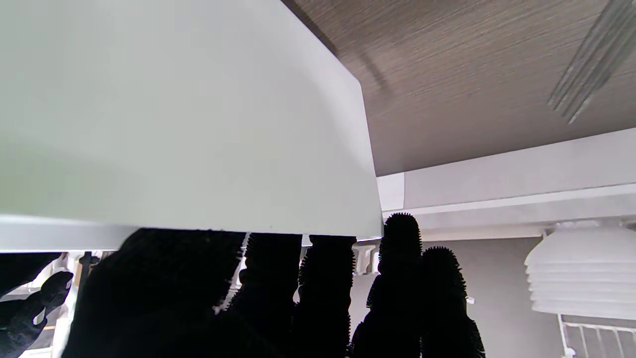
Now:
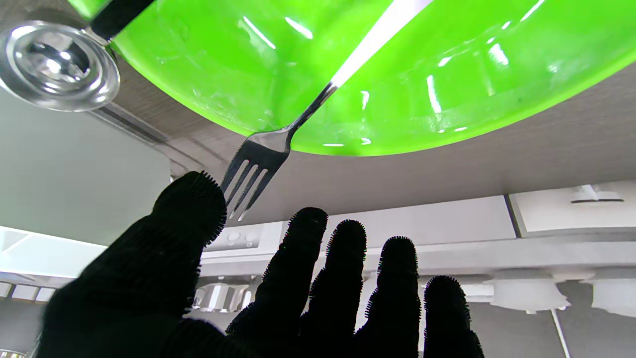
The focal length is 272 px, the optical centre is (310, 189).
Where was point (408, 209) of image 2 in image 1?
[608, 138]
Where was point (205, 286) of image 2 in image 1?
hidden
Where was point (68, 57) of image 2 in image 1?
out of view
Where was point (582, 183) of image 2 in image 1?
out of view
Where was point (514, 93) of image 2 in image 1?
out of view
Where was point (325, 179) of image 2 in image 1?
[515, 100]
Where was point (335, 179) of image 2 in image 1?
[531, 98]
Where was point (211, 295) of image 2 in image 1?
hidden
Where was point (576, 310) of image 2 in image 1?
out of view
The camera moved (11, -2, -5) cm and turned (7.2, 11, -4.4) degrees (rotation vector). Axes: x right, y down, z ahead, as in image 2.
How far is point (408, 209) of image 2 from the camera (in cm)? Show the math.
In image 1: (608, 138)
Lens distortion: too large to triangulate
Depth: about 37.3 cm
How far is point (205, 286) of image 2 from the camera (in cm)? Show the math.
In image 1: hidden, so can't triangulate
Depth: about 45.7 cm
